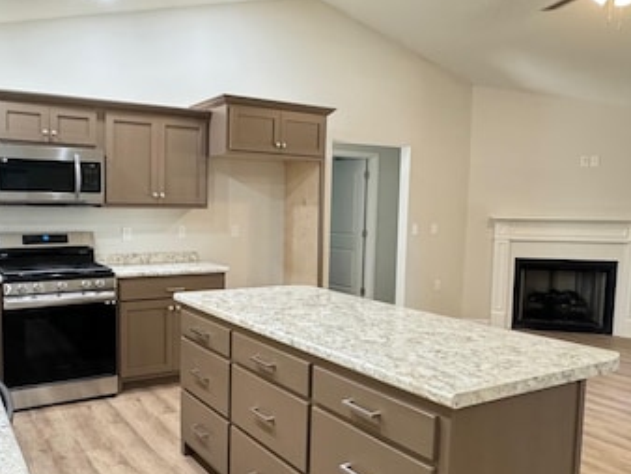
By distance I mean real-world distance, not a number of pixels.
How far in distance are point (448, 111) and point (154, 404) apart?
186 inches

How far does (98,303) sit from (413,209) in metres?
3.88

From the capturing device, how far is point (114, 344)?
12.4ft

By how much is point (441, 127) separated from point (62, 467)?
5.37 meters

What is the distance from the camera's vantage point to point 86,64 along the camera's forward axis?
13.7 feet

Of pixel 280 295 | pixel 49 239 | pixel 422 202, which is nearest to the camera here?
pixel 280 295

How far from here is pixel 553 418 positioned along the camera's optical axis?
5.93ft

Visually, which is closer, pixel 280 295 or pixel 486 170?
pixel 280 295

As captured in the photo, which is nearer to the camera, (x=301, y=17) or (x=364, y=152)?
(x=301, y=17)

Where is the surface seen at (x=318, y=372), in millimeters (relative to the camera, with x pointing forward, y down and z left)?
(1954, 476, 2)

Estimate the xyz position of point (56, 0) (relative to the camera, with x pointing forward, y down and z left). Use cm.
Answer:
(354, -157, 173)

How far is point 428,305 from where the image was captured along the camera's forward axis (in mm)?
6689

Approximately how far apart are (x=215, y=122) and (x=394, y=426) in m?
3.29

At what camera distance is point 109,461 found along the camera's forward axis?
2826 millimetres

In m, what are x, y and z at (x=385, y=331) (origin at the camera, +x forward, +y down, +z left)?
(2.17, 0.36, -0.25)

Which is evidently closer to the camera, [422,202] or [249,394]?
[249,394]

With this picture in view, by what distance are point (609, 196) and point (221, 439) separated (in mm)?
5802

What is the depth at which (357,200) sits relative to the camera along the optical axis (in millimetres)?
7055

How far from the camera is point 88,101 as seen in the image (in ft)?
12.7

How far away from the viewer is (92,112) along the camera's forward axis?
391 centimetres

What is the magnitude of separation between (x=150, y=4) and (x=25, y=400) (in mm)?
3097

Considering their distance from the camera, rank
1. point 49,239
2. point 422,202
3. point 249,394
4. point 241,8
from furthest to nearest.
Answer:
point 422,202 → point 241,8 → point 49,239 → point 249,394

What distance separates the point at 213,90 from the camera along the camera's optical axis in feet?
16.0
